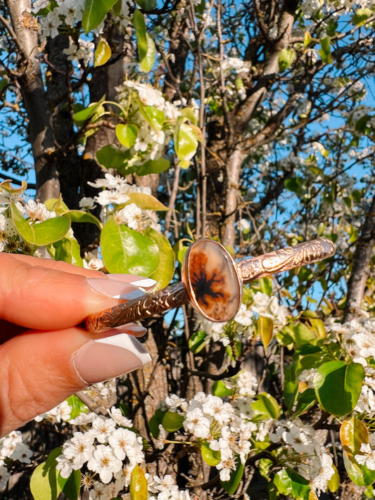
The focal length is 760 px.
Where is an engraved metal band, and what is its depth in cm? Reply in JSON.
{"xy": [182, 295], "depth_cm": 18.0}
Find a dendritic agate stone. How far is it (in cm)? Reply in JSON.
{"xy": [212, 280], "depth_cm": 18.0}
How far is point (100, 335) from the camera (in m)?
0.202
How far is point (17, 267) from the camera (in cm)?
19.9
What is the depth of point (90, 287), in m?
0.201
